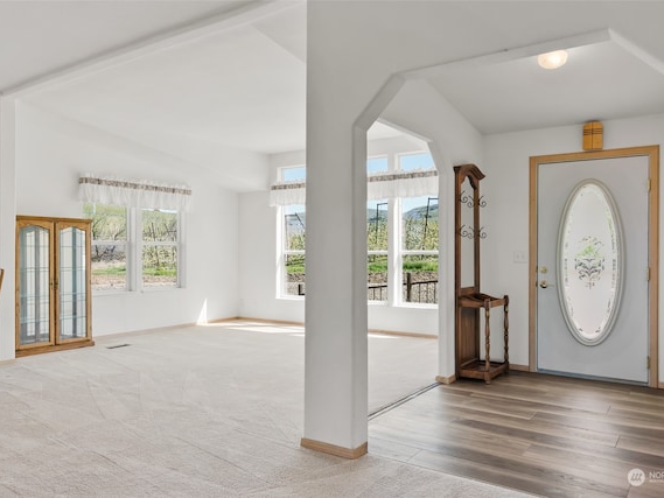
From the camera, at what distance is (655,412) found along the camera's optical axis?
11.8 ft

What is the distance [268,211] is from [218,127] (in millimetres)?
2079

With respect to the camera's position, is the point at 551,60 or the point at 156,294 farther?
the point at 156,294

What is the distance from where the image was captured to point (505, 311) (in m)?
4.80

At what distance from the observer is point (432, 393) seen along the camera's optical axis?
4.08 m

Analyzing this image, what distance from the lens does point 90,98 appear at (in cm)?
534

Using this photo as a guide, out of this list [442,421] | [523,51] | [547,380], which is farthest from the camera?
[547,380]

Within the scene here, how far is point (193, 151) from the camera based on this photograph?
23.1 feet

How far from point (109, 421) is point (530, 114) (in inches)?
160

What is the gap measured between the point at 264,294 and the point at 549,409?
543cm

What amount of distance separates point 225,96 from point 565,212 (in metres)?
3.45

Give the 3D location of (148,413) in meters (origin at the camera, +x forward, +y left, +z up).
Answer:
(3.60, 1.28, -1.15)

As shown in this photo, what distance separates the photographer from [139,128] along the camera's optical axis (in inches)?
252

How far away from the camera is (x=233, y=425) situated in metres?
3.35

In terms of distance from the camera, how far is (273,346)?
6.14 meters

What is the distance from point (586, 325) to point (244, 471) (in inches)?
131

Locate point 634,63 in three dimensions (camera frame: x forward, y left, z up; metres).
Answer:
(3.41, -2.03, 1.25)

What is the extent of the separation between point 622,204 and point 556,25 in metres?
2.74

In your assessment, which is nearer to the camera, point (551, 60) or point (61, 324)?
point (551, 60)

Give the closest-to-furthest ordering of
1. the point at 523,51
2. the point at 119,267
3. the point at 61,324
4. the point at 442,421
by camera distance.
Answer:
1. the point at 523,51
2. the point at 442,421
3. the point at 61,324
4. the point at 119,267

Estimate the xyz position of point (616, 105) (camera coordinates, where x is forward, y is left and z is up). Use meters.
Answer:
(4.09, -2.29, 1.15)

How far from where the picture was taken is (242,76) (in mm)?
4593

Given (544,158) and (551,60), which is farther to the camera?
(544,158)
